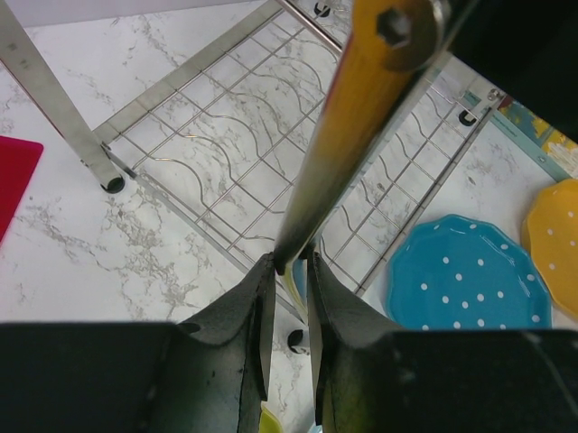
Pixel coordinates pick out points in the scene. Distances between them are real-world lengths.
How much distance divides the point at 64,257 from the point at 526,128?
22.86 inches

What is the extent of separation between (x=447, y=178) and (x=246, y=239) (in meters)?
0.27

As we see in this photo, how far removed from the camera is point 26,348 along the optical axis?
0.03 m

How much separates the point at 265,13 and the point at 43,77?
0.35 meters

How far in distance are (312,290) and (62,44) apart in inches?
19.14

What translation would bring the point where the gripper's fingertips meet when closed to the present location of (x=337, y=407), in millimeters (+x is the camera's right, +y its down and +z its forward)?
(10, 16, -85)

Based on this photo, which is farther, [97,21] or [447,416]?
[97,21]

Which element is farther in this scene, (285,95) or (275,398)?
(285,95)

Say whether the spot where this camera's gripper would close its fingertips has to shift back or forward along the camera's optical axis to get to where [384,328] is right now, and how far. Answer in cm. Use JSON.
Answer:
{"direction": "back", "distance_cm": 7.6}

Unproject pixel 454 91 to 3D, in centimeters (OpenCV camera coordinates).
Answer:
(23.1, -18.1, 50.4)

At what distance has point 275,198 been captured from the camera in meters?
0.41

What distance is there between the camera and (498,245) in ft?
1.37

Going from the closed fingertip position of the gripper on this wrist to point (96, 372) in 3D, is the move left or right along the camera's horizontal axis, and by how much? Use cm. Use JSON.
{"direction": "left", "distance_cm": 1.6}

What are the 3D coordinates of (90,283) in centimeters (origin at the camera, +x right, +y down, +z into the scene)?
(-20.0, 6.5, 34.5)

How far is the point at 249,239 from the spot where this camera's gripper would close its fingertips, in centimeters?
24.1

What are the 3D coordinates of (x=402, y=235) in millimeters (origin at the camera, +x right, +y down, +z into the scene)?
(128, 21, 417)

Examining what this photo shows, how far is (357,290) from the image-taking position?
38.6 cm

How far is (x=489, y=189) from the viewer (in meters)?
0.46

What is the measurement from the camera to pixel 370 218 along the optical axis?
1.371 feet

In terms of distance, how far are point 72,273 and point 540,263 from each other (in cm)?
52.3

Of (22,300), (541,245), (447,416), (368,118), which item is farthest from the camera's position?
(541,245)

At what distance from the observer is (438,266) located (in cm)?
40.1

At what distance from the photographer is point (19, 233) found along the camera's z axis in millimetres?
349

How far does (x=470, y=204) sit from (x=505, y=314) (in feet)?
0.45

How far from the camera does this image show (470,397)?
0.03 m

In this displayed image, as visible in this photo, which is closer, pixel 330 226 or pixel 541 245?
pixel 330 226

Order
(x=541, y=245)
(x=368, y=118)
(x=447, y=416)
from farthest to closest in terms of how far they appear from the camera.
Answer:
(x=541, y=245) → (x=368, y=118) → (x=447, y=416)
